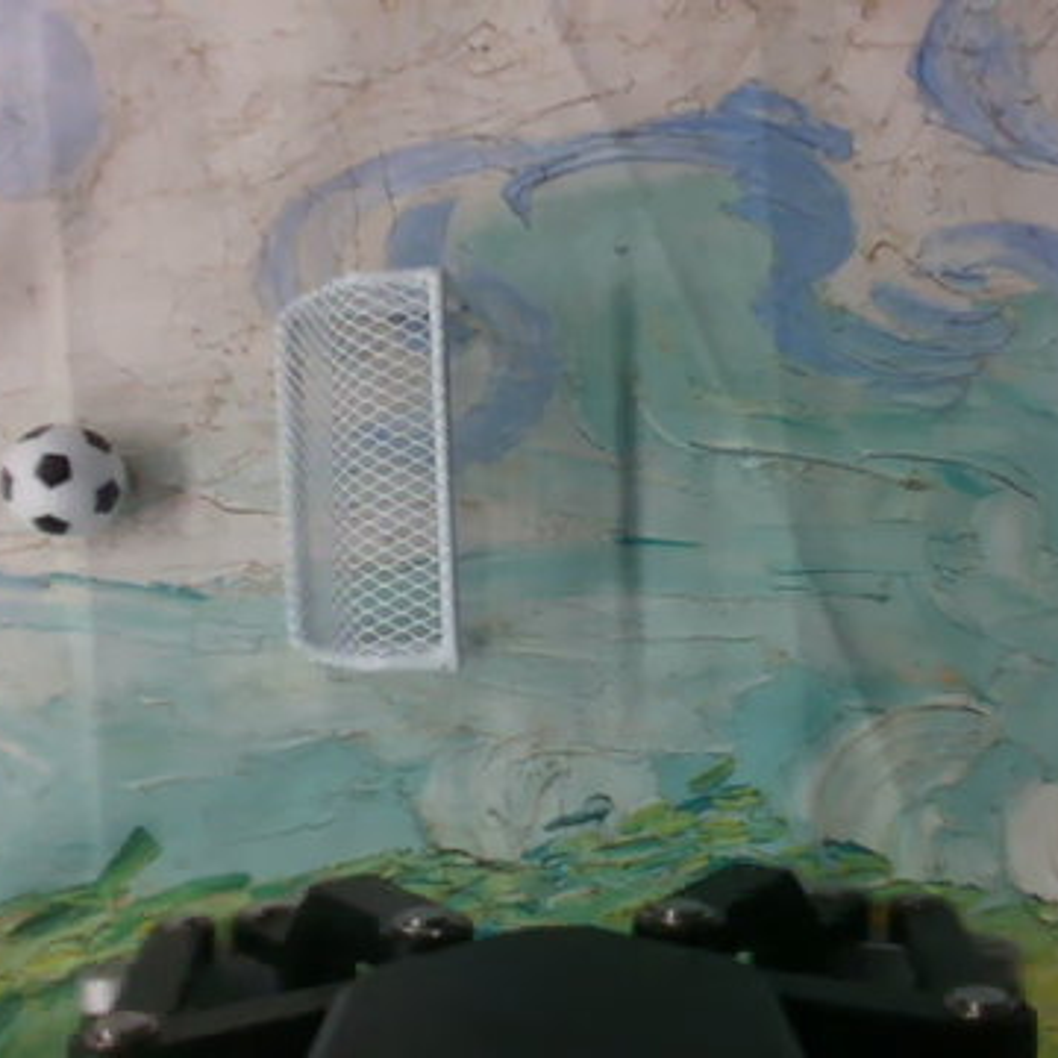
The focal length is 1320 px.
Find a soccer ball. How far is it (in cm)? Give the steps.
Pixel: (60, 474)
Edge pixels: (64, 427), (64, 533)
Span in the image = 533 - 427 = 106 px
True span ≈ 3.1 cm
Depth = focal length · true span / span in the image = 1320 · 3.1 / 106 = 38.6 cm
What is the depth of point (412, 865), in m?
0.424
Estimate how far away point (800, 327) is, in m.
0.422
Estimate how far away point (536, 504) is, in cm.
42.3
